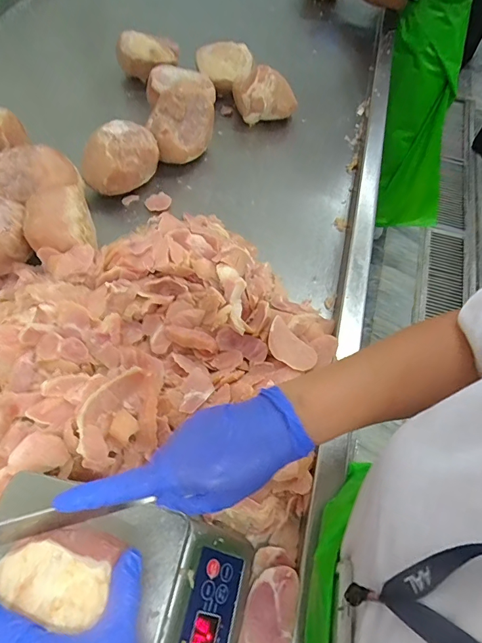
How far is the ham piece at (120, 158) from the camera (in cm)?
76.6
